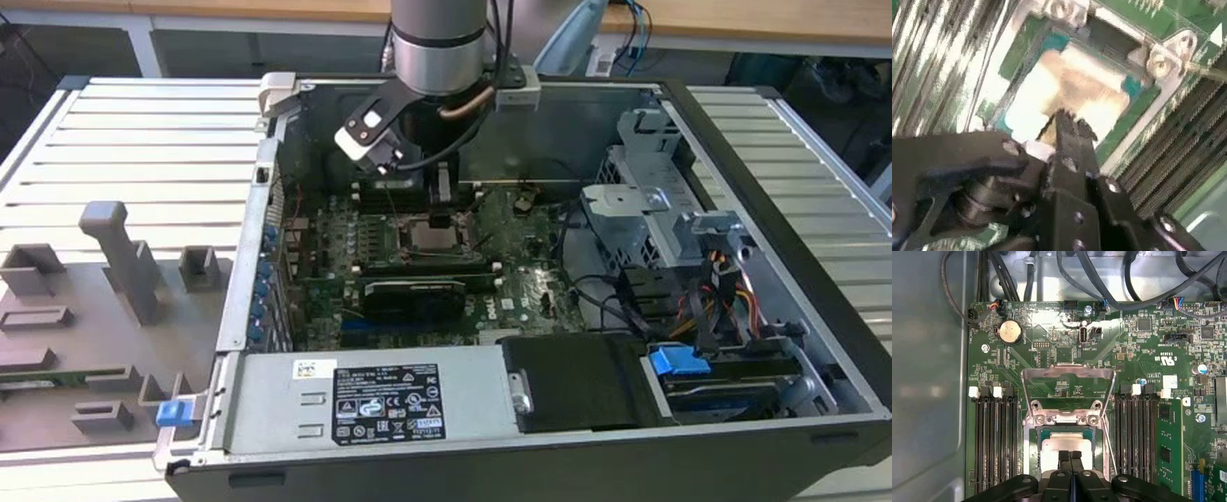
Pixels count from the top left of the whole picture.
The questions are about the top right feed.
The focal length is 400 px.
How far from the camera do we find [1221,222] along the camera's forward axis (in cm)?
19.1

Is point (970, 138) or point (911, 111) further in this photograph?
point (911, 111)

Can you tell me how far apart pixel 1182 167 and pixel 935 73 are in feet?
0.404

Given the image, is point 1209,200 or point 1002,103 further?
point 1209,200

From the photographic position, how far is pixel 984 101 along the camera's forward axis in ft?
0.570

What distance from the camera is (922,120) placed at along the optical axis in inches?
6.95

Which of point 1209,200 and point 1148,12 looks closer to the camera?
point 1148,12

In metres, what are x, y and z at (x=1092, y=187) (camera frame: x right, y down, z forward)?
(0.010, 0.020, 0.123)

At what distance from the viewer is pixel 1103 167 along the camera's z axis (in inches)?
7.58

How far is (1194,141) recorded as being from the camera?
0.615ft

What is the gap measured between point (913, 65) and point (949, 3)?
0.030m

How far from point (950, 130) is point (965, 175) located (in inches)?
3.52

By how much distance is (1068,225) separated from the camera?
8.5 centimetres

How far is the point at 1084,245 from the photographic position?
8.1 centimetres

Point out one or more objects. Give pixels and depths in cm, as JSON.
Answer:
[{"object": "cpu", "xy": [1073, 88], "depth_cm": 16.6}]

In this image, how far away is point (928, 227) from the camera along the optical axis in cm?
9.5

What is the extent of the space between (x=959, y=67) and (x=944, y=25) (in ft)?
0.058

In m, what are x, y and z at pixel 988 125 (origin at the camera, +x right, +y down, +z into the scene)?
(-0.032, 0.000, 0.179)
